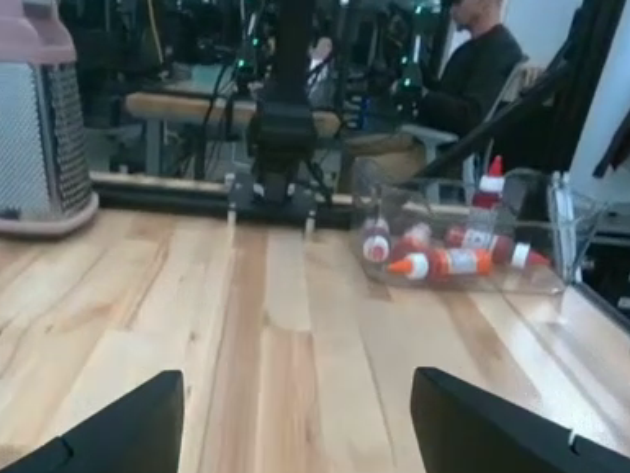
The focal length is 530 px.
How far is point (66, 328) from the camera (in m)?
0.444
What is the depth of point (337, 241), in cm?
69.6
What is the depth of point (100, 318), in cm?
46.3
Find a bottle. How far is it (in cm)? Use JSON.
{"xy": [437, 264], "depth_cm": 57.8}
